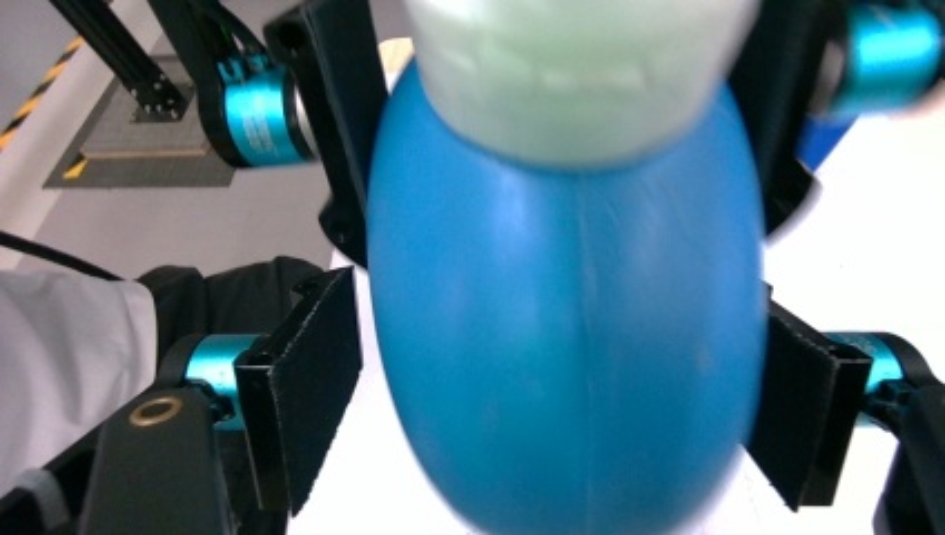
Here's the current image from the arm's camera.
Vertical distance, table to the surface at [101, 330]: 3.9 centimetres
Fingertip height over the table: 24.3 centimetres
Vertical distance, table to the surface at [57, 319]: 5.7 centimetres
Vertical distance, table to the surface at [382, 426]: 0.0 centimetres
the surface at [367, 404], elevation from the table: 0.0 centimetres
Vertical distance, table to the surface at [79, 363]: 4.8 centimetres
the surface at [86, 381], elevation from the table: 4.4 centimetres
